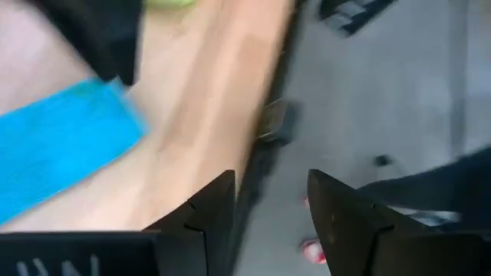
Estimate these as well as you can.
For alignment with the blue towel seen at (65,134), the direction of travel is left.
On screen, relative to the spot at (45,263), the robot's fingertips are higher.
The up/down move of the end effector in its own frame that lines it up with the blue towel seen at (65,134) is 0.8 inches down.
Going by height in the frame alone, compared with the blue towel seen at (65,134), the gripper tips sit lower.
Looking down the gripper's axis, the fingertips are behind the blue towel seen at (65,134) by 5.1 inches.
